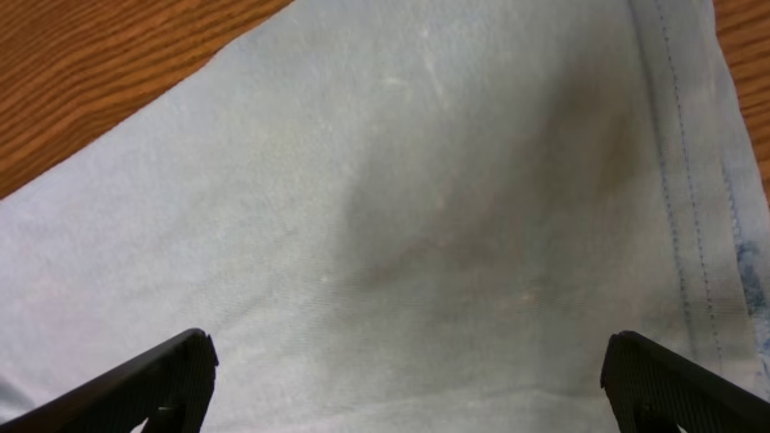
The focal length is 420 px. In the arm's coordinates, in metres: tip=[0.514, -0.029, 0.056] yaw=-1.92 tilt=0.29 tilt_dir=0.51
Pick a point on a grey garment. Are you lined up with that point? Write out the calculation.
Grey garment: at (436, 190)
Where the gripper would land: (445, 258)
Error right in the image ~ -0.004 m
Error up in the image ~ 0.025 m
Image right, in the arm's axes = (cos(yaw), sin(yaw)) = (cos(-1.92), sin(-1.92)) = (-0.342, -0.940)
Image up, in the arm's axes = (-sin(yaw), cos(yaw)) = (0.940, -0.342)
Move = error right * image right + error up * image up = -0.004 * (-0.342, -0.940) + 0.025 * (0.940, -0.342) = (0.025, -0.005) m
New position = tip + move = (0.514, -0.029) + (0.025, -0.005) = (0.539, -0.034) m
Length of the move = sqrt(0.025**2 + (-0.005)**2) = 0.025 m
Lined up (within 0.02 m)? 0.025 >= 0.02, so no
